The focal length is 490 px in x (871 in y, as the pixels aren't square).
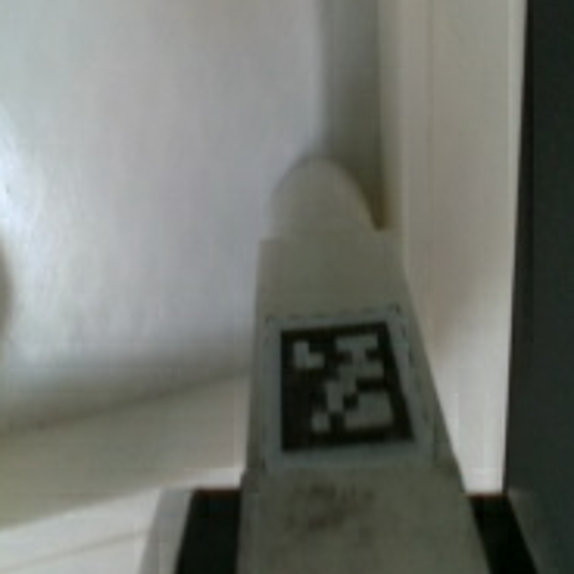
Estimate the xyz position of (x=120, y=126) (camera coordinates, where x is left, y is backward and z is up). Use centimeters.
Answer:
(4.4, -13.4, 2.4)

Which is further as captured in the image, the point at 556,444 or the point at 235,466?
the point at 556,444

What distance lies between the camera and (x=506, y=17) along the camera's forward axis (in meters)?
0.102

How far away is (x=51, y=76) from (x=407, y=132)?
0.298ft

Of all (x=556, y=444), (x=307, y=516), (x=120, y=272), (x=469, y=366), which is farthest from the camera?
(x=556, y=444)

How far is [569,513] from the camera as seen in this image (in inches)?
6.81

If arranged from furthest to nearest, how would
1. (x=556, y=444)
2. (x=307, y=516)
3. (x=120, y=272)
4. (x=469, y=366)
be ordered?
(x=556, y=444), (x=120, y=272), (x=469, y=366), (x=307, y=516)

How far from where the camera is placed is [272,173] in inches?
5.44

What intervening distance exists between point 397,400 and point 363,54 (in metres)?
0.073

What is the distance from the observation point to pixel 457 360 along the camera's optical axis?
4.86 inches

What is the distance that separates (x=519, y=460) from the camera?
0.167m

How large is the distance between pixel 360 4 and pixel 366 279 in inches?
2.15

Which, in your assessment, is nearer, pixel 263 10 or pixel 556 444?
pixel 263 10

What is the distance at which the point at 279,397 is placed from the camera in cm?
7.5

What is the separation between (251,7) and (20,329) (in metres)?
0.085

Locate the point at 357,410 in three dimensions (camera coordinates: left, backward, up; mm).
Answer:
(-10, -72, -10)

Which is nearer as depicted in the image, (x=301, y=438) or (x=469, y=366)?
(x=301, y=438)

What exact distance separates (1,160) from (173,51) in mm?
49

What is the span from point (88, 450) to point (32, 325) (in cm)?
2.6

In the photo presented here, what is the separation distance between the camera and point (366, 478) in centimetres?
6.5

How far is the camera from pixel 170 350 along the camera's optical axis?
15.0 centimetres

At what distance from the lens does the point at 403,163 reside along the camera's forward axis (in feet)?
0.361

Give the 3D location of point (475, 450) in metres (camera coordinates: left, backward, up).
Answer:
(-0.051, -0.131, -0.025)
